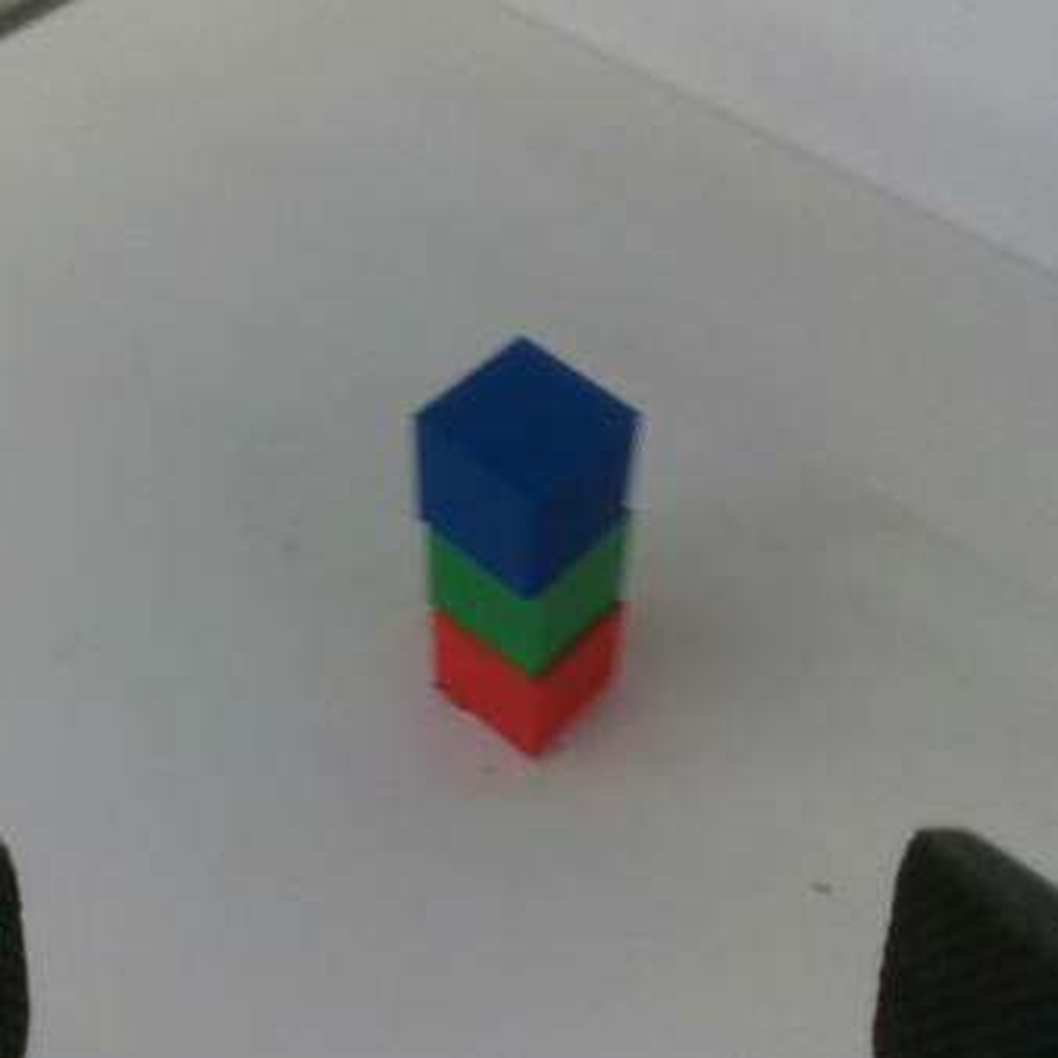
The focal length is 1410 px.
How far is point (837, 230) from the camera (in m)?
0.684
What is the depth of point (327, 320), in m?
0.658
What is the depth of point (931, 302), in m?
0.655
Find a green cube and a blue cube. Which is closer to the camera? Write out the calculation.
Green cube: at (524, 627), depth: about 46.1 cm
Blue cube: at (524, 436), depth: about 41.7 cm
Comparison: 41.7 < 46.1
Closer: blue cube
